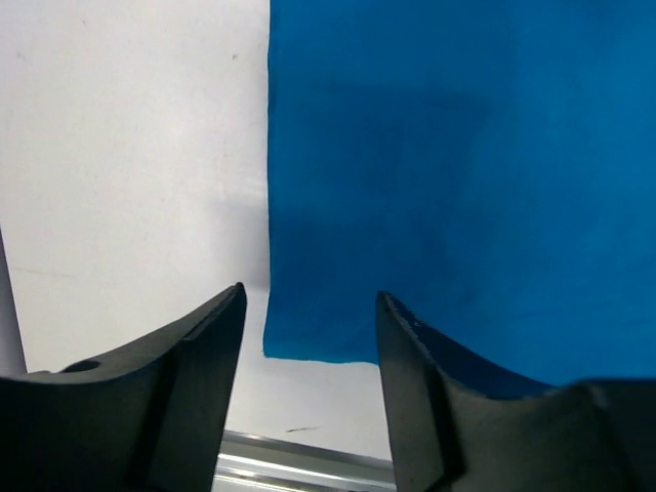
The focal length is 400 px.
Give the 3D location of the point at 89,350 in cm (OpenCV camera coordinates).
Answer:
(-12.7, 5.5, 21.4)

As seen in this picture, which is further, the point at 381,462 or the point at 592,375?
the point at 381,462

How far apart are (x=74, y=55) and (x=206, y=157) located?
2.48 inches

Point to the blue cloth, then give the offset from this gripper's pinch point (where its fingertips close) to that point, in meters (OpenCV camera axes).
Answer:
(461, 185), offset (0.060, -0.043, 0.011)

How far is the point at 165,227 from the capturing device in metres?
0.181

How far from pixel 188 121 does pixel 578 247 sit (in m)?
0.167

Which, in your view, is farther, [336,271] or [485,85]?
[336,271]

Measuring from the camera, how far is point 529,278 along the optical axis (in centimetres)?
16.9

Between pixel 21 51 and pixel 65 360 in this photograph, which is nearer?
pixel 21 51

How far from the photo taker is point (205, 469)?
0.105 meters

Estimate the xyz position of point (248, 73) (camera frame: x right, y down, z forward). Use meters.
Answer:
(-0.030, -0.067, 0.152)

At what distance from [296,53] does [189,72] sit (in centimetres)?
4.3

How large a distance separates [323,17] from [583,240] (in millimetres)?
133

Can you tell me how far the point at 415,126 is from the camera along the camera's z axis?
154 mm

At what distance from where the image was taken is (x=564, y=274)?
167 millimetres

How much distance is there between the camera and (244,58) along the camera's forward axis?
151 millimetres

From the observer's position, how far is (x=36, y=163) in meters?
0.175

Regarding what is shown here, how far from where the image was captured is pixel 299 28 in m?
0.144
